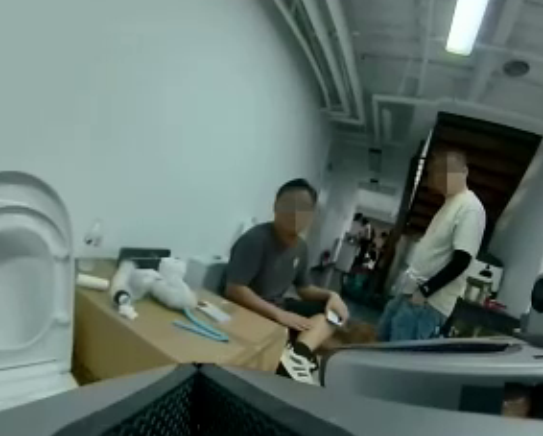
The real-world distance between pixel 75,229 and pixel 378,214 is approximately 436.2 cm.
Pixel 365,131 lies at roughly 416.7 cm from the camera.
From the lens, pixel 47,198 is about 62.7 cm away.
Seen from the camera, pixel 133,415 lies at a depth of 6.3 cm.
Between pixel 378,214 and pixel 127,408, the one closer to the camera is pixel 127,408.
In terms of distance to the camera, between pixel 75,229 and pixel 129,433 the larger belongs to pixel 75,229.
